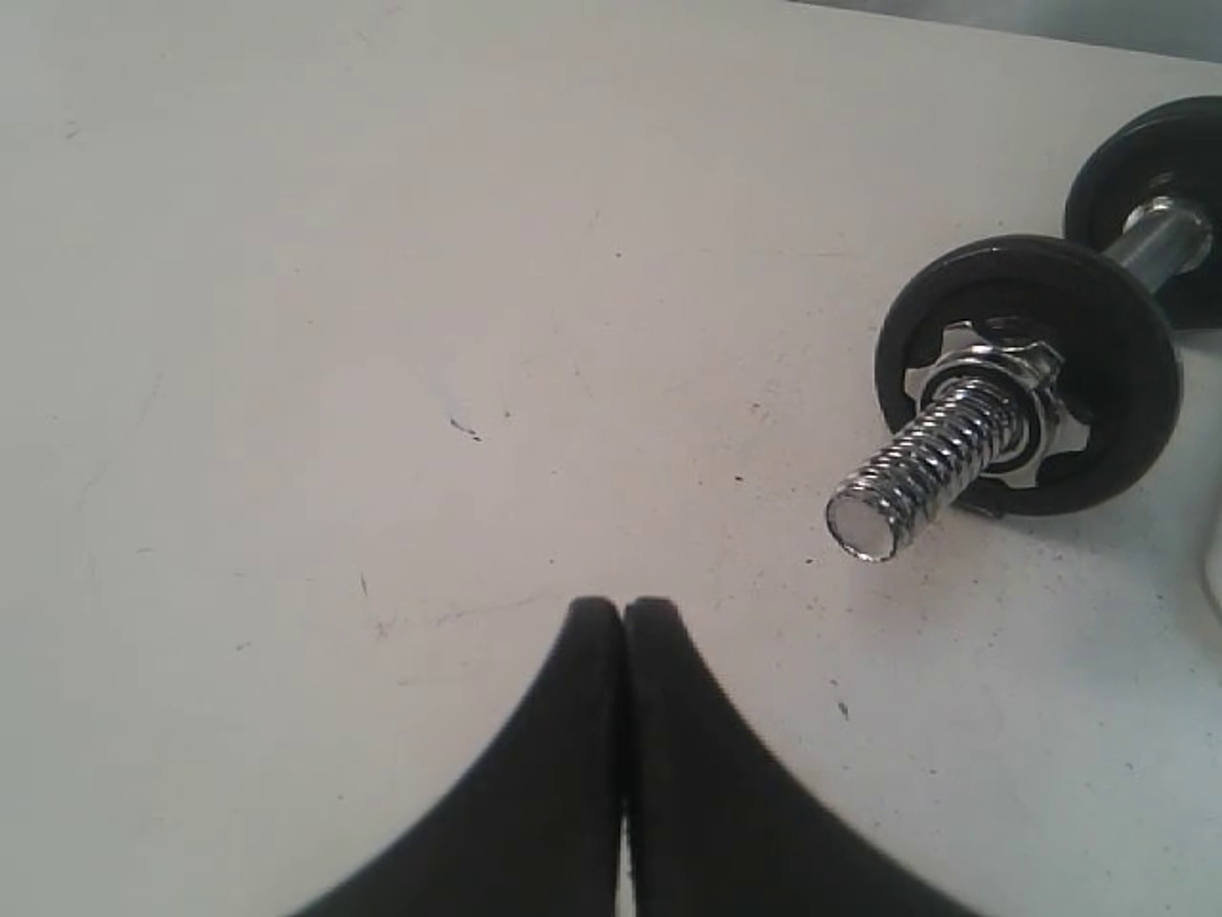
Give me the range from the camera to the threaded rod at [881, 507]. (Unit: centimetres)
21.3 cm
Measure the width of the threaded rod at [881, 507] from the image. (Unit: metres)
0.020 m
